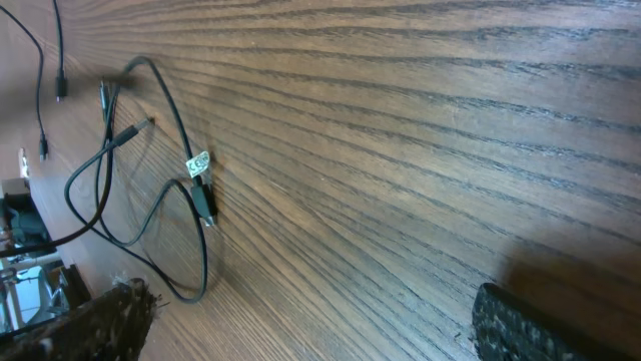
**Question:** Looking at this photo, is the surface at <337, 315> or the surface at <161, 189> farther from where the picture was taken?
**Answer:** surface at <161, 189>

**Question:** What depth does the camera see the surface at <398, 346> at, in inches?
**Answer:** 5.2

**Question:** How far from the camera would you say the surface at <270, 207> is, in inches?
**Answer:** 6.8

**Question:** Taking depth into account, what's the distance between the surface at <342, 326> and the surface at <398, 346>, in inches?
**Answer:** 1.1

